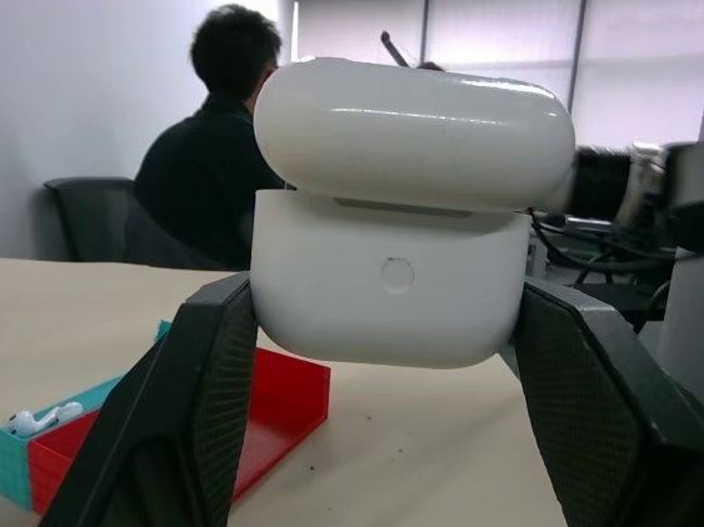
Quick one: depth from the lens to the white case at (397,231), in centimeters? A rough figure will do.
9 cm
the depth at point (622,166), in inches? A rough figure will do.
14 in
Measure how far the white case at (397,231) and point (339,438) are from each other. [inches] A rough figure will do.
11 in
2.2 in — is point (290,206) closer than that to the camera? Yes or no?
no
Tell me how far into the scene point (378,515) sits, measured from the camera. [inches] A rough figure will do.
11 in
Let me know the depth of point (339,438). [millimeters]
340 mm
